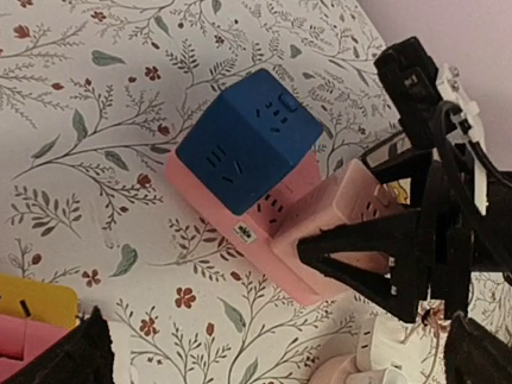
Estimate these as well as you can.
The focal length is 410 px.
Does the pink socket block at pixel <351, 196> appear somewhere other than right of the photo's centre?
Options: no | yes
no
Starting at the pink socket block at pixel <351, 196> in the picture, which horizontal direction leads toward the blue cube at pixel <256, 131>, left or right?
Options: left | right
left
If the image is covered over from the bottom upward, is the blue cube at pixel <256, 131> hidden before the pink socket block at pixel <351, 196>?
Options: yes | no
no
